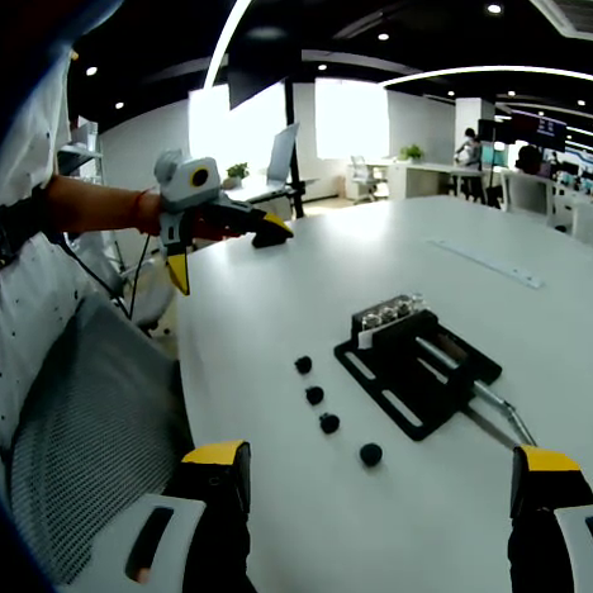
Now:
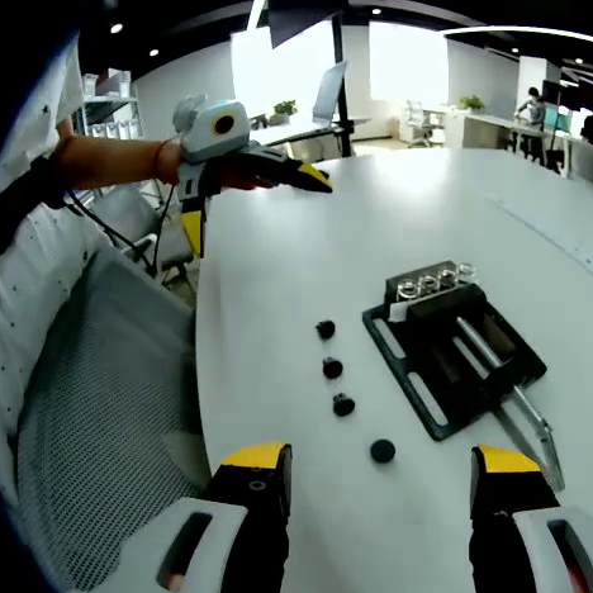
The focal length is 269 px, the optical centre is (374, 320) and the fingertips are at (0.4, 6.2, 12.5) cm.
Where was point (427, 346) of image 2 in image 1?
[395, 368]
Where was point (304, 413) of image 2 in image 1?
[294, 434]
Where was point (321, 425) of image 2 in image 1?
[311, 441]
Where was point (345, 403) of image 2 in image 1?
[330, 420]
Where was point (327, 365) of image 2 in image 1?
[309, 392]
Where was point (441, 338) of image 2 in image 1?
[405, 361]
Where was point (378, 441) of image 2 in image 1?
[365, 446]
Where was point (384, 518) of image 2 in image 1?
[379, 513]
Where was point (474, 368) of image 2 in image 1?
[437, 378]
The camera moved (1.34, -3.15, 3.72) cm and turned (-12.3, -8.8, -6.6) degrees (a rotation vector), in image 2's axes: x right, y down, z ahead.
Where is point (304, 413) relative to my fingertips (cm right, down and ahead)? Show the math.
In image 1: (294, 434)
Lens distortion: too large to triangulate
Depth by eye: about 21.3 cm
Right of the camera: about -5.9 cm
Down from the camera: about 7.9 cm
From the fingertips = (right, down, depth) - fingertips = (-5.9, 7.9, 21.3) - (0.4, 6.2, 12.5) = (-6.3, 1.7, 8.8) cm
Between the fingers? no
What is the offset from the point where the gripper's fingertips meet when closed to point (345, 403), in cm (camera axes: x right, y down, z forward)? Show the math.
In image 1: (330, 420)
Lens distortion: small
Corrected for the turn = (330, 420) rotated by (12.3, 8.8, 6.6) degrees = (366, 354)
Parallax in y = 354 - 403 = -49 px
Pixels from centre = 354 - 320 = 34 px
Depth = (focal length * move down - pixels from centre * move ahead) / parallax = (269 * (-3.15) - 34 * 3.72) / (-49) = (-847.35 - 126.48) / (-49) = -973.83 / (-49) = 19.9 cm
Right of the camera: about -2.3 cm
Down from the camera: about 6.4 cm
From the fingertips = (right, down, depth) - fingertips = (-2.3, 6.4, 19.9) - (0.4, 6.2, 12.5) = (-2.7, 0.2, 7.4) cm
Between the fingers? no
